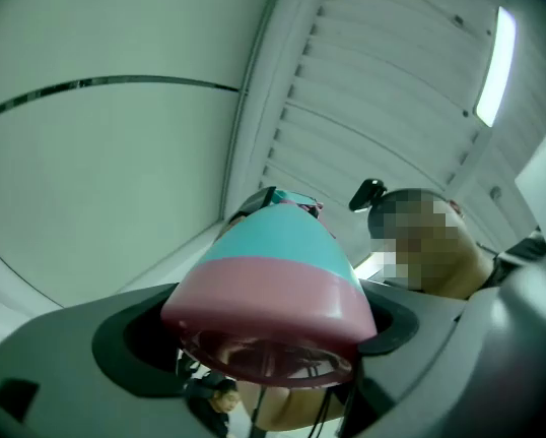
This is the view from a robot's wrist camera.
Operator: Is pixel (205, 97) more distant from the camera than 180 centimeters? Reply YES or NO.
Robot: NO
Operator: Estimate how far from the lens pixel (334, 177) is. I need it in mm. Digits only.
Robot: 1579
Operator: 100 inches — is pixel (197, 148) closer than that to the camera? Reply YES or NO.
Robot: YES
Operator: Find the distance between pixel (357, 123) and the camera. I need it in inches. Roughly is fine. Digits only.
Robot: 48
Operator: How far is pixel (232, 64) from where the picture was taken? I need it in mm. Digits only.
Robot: 895
